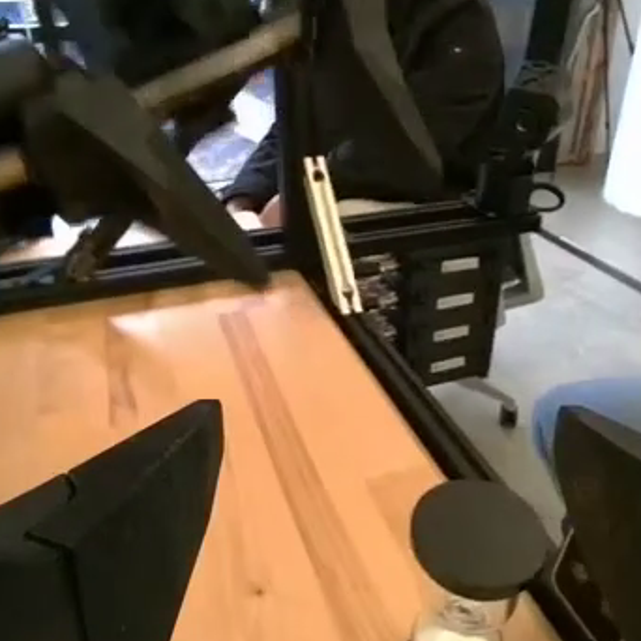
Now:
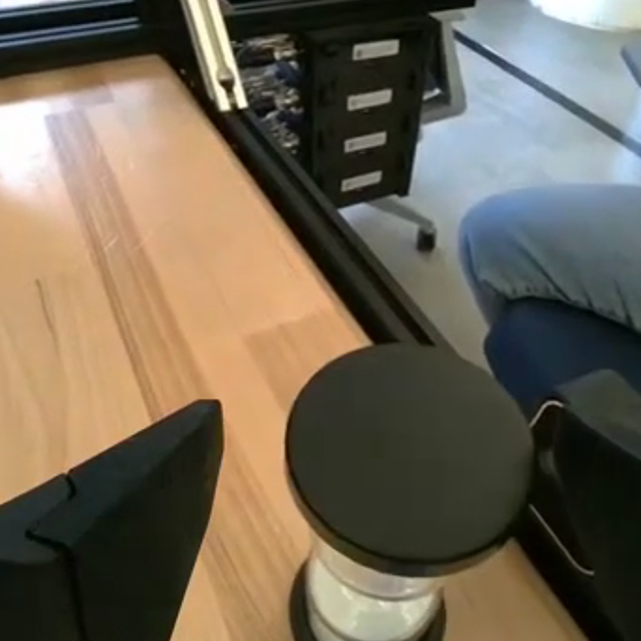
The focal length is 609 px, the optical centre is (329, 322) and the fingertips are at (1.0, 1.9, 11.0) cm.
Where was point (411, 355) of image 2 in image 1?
[480, 480]
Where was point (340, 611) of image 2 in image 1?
out of view
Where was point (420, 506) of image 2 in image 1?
[484, 556]
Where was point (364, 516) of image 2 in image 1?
[454, 558]
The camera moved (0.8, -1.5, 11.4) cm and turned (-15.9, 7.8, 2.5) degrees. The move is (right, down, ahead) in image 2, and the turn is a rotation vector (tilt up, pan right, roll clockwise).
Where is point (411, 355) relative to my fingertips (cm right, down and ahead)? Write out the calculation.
Same point in image 1: (480, 480)
Lens distortion: small
With the camera's turn undone = (480, 480) rotated by (15.9, -7.8, -2.5) degrees = (393, 301)
Shift in y = 301 - 355 = -54 px
Pixels from centre = 301 - 322 = -21 px
Depth = (focal length × move down - pixels from centre × move ahead) / shift = (609 × (-1.5) - (-21) × 11.4) / (-54) = (-913.5 - (-239.4)) / (-54) = -674.1 / (-54) = 12.5 cm
Right of the camera = (x - centre x) × depth / focal length = (411 - 329) × 12.5 / 609 = 1.7 cm
Down from the camera = (y - centre y) × depth / focal length = (355 - 322) × 12.5 / 609 = 0.7 cm
Offset = (right, down, depth) - fingertips = (1.7, 0.7, 12.5) - (1.0, 1.9, 11.0) = (0.7, -1.2, 1.5) cm
Between the fingers? no
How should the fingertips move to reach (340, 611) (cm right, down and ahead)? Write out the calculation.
Same point in image 1: out of view, so can't triangulate
Estimated depth ≈ 14.6 cm
Right of the camera = (x - centre x) × depth / focal length = (340 - 329) × 14.6 / 609 = 0.3 cm
Down from the camera = (y - centre y) × depth / focal length = (611 - 322) × 14.6 / 609 = 6.9 cm
Offset = (right, down, depth) - fingertips = (0.3, 6.9, 14.6) - (1.0, 1.9, 11.0) = (-0.7, 5.0, 3.6) cm
Between the fingers? no
